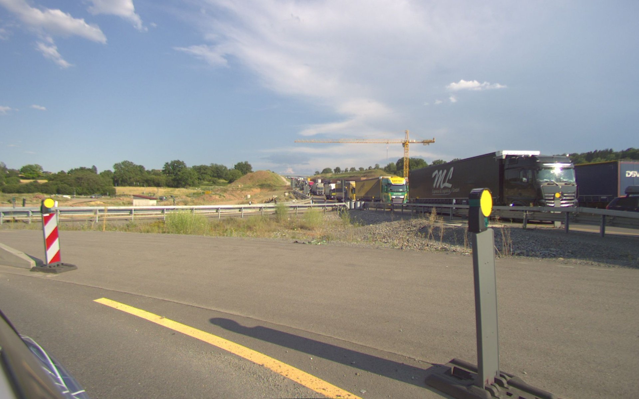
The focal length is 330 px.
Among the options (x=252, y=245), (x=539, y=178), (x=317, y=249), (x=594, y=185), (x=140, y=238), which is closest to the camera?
(x=317, y=249)

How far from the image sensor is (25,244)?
1049cm

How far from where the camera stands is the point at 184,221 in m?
16.2

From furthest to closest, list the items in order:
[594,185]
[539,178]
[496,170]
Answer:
[594,185] → [496,170] → [539,178]

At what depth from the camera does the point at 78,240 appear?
1116cm

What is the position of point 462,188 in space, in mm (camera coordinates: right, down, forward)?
(10605, -719, 23837)

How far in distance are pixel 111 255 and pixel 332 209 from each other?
1377 inches

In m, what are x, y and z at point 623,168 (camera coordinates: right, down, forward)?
(20.92, -1.98, 22.49)

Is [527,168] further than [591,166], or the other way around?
[591,166]

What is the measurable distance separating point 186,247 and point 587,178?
28946 millimetres

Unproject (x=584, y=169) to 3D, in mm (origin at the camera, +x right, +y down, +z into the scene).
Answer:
(20585, -2175, 25301)

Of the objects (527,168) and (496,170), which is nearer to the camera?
(527,168)

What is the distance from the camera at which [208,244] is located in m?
10.1

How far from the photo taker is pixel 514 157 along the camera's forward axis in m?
18.4

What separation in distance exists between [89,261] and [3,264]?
1696 millimetres

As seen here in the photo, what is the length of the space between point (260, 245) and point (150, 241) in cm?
403

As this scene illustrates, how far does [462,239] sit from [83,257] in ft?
39.0

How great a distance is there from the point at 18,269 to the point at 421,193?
93.0 ft

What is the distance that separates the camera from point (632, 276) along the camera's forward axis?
214 inches

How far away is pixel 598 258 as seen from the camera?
7.20 meters

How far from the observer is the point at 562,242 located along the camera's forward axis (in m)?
9.59

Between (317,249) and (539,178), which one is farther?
(539,178)

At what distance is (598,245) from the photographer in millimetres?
8731
